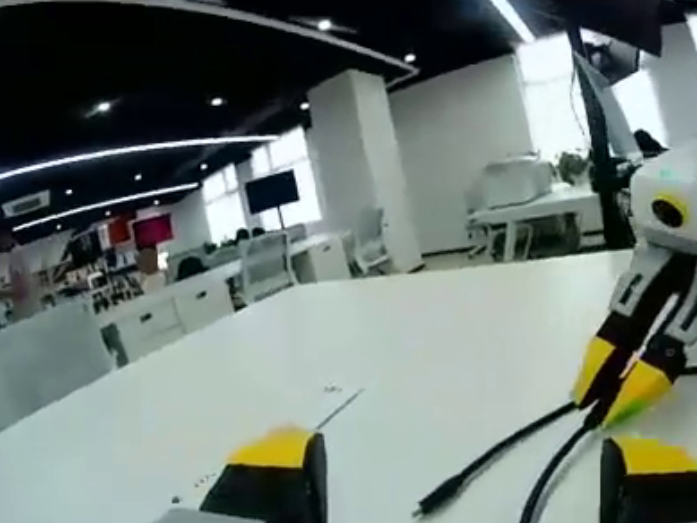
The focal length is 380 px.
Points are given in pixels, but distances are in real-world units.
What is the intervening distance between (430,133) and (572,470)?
199.01 inches

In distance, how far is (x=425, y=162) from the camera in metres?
4.904

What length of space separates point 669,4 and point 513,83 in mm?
2337

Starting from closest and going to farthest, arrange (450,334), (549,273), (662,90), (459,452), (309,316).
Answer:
(459,452), (450,334), (549,273), (309,316), (662,90)

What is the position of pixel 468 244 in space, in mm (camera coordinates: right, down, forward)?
(1545, -221, 4720)

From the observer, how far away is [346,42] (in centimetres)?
345.5

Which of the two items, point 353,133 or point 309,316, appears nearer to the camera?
point 309,316

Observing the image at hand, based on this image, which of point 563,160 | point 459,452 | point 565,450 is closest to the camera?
point 565,450

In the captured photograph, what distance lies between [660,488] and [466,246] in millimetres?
4922

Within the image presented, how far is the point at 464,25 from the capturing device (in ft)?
11.615

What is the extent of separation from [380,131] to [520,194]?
256.1 centimetres

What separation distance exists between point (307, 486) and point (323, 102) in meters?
4.719

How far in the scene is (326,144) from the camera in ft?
14.459

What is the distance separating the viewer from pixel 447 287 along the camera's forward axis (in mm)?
667

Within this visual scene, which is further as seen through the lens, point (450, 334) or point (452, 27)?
point (452, 27)

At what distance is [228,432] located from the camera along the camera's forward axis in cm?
34.6

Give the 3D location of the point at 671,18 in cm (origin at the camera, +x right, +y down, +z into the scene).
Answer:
(350.2, -298.2, 252.3)

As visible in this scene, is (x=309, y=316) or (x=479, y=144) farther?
(x=479, y=144)

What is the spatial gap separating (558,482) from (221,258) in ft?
13.153

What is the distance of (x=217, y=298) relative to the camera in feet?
7.682

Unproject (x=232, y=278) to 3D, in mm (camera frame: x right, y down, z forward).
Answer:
(-809, 114, 2521)

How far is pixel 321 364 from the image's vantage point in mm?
469

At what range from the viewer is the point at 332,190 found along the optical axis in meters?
4.478
